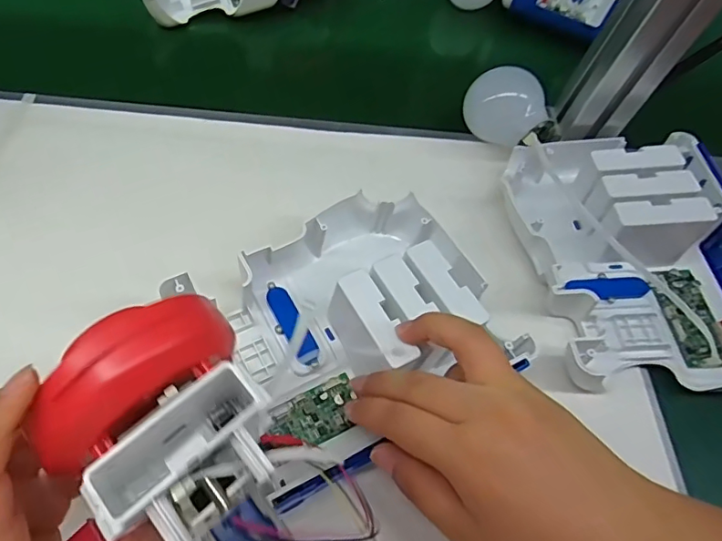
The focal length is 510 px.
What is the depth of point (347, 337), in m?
0.273
